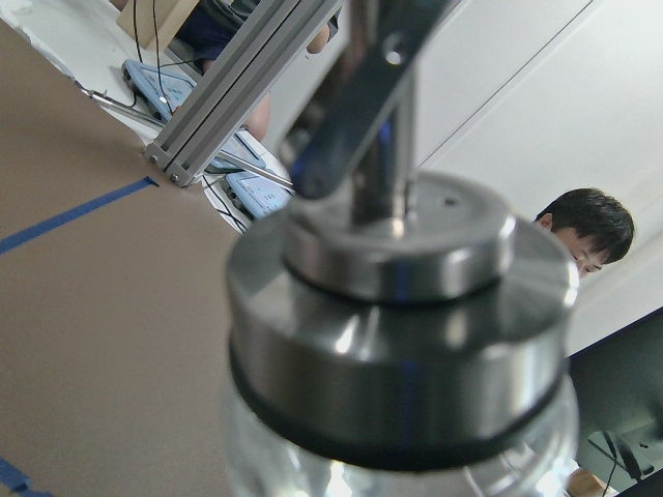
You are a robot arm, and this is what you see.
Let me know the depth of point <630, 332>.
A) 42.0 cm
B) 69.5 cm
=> B
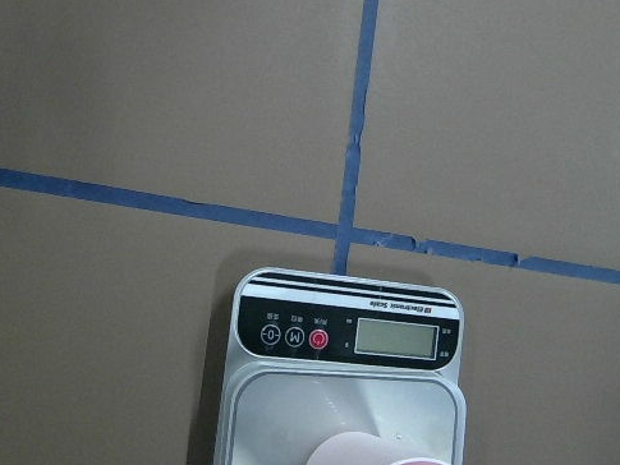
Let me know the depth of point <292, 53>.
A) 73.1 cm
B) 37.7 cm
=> B
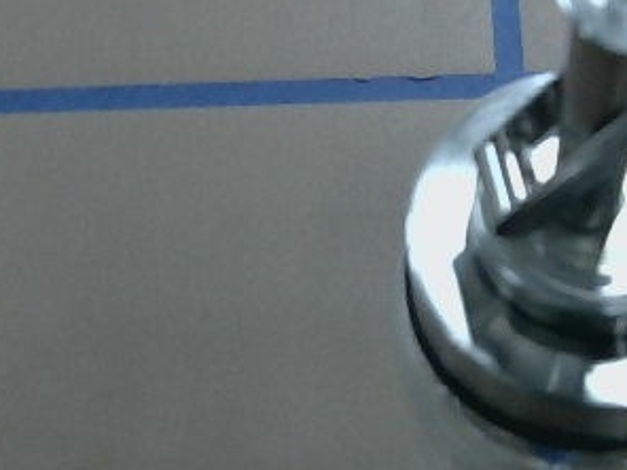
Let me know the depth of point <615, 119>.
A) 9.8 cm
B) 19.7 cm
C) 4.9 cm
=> A
